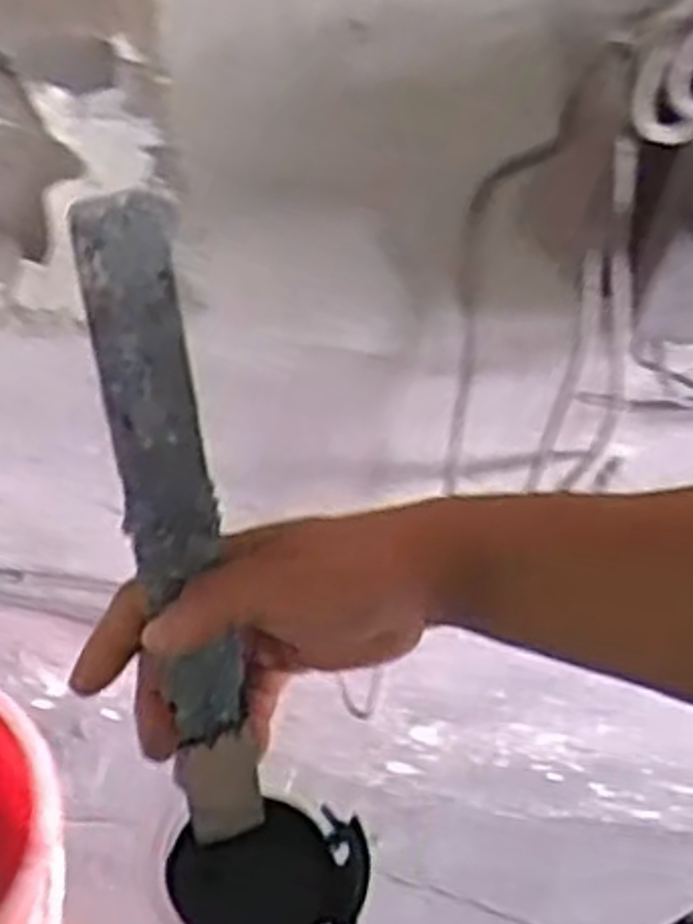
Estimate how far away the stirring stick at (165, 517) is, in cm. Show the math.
Edges: (111, 195), (227, 839)
Actual span: about 24.6 cm
Span in pixels = sqrt((227 - 111)^2 + (839 - 195)^2) = 654 px
Focal length: about 1210 px
Depth = focal length * actual span / span in pixels = 1210 * 24.6 / 654 = 45.5 cm
